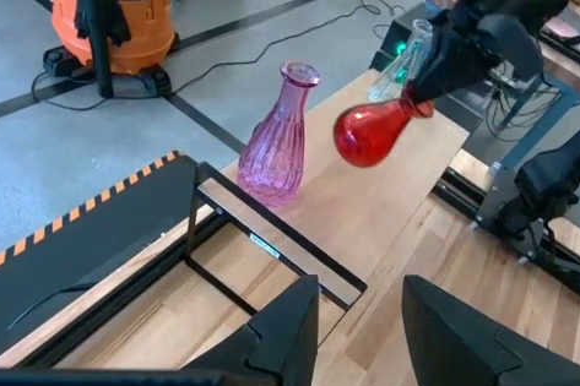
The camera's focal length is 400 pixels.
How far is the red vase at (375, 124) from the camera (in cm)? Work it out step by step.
Real size ≈ 9.0 cm
Opposite edges: (340, 155), (408, 96)
Apparent size = √((408 - 340)² + (155 - 96)²) = 90 px
Distance from the camera = focal length · real size / apparent size = 400 · 9.0 / 90 = 40.0 cm
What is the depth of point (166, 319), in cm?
46.5
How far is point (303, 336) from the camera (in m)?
0.075
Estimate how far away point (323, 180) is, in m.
0.473
